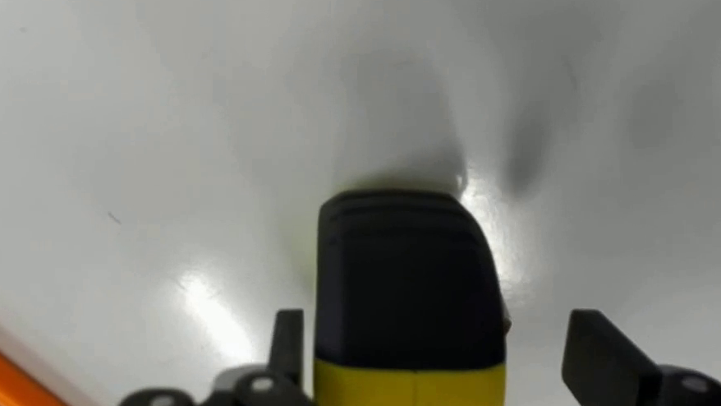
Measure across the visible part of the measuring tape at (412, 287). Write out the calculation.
Physical span ≈ 4.6 cm
Edge pixels: (314, 328), (505, 334)
Span in pixels = √((505 - 314)² + (334 - 328)²) = 191 px
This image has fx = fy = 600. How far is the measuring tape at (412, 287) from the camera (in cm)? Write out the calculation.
Depth = focal length · physical span / span in pixels = 600 · 4.6 / 191 = 14.5 cm
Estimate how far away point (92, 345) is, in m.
0.23
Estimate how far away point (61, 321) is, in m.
0.22
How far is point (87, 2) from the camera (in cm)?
15.6
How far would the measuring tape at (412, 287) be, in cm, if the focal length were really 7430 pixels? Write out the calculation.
Depth = focal length · physical span / span in pixels = 7430 · 4.6 / 191 = 178.9 cm
